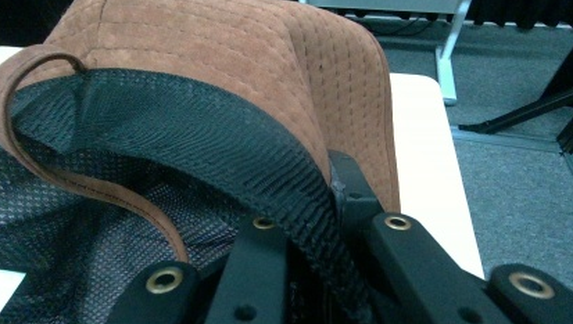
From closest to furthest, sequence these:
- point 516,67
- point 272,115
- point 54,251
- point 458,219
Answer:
point 272,115 < point 54,251 < point 458,219 < point 516,67

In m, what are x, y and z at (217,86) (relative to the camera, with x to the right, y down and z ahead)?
(-0.021, -0.022, 0.089)

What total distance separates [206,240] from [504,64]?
1.91 m

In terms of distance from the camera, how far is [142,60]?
99 millimetres

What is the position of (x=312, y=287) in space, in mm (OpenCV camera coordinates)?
(7, 32, 76)

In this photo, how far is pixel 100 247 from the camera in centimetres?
16.0

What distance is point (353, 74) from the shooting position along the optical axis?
0.499ft

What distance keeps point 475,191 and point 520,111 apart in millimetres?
365

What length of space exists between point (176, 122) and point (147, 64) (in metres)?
0.03

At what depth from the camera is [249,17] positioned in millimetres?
115

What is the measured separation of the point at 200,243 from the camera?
154mm

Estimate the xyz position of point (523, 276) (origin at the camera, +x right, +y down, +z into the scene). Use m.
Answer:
(0.045, 0.022, 0.057)

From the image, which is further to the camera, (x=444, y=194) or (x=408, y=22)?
(x=408, y=22)

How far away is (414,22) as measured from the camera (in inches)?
73.76

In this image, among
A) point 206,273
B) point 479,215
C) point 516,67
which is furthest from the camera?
point 516,67

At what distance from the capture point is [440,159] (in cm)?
32.7

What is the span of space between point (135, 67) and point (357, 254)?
89 millimetres

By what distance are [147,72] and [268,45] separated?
0.139 feet

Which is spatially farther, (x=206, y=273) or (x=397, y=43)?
(x=397, y=43)

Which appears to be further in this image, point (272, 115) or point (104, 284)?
point (104, 284)

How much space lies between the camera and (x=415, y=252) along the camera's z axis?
0.204 feet

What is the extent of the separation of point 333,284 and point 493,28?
7.626 feet

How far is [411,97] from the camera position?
40.5 cm
